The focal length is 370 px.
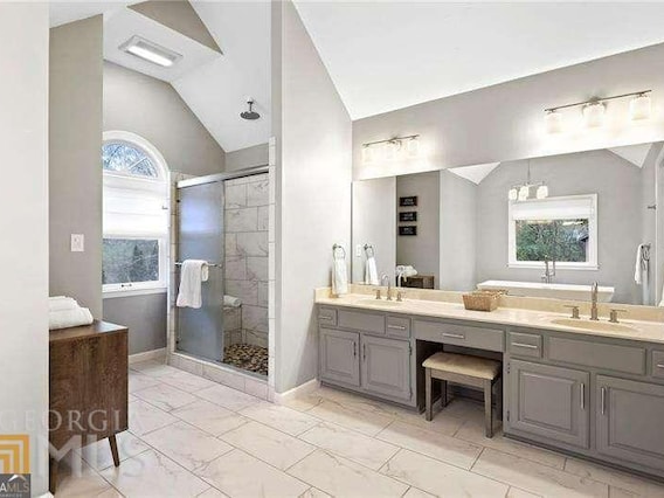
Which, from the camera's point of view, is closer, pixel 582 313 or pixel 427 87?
pixel 582 313

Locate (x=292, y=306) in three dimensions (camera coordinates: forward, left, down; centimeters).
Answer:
(315, 33, 49)

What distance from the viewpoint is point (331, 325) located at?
3.29 m

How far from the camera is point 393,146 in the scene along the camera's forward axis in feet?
11.6

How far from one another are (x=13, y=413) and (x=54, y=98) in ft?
6.62

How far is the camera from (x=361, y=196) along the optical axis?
3.73 metres

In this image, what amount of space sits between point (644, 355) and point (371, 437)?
1659 millimetres

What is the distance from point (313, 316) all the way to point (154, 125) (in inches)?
111

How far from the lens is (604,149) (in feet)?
8.46

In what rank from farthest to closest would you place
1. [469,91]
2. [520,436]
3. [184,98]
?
[184,98], [469,91], [520,436]

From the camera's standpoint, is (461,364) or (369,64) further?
(369,64)

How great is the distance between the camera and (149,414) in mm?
2860

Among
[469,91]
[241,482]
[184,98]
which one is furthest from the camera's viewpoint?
[184,98]

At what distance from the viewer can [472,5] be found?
8.87 feet

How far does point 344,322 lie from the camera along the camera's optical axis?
3.21 m

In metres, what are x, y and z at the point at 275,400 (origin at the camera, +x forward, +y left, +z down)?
(3.06, 0.46, 1.24)

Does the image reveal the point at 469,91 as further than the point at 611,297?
Yes

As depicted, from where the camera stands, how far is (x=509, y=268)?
9.60 ft

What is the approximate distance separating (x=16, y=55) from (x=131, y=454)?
222cm

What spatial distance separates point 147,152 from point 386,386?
3.51 metres

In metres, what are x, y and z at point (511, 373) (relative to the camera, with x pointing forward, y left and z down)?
(2.42, -1.16, 0.81)

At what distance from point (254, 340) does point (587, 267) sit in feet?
11.5

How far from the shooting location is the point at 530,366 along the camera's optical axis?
2.35m
